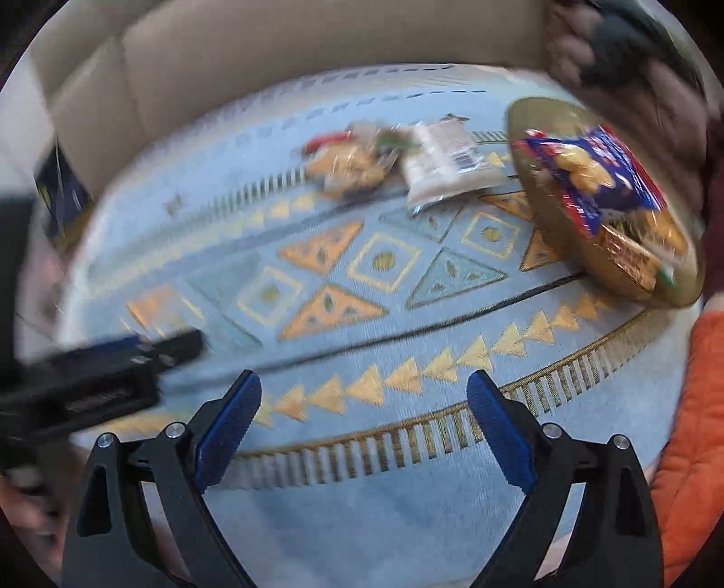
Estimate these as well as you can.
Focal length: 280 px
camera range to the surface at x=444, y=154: 232 millimeters
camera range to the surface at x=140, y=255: 268 millimeters
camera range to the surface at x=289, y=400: 179 millimeters
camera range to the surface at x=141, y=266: 258 millimeters
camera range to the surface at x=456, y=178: 215 millimeters
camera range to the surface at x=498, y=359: 173 millimeters
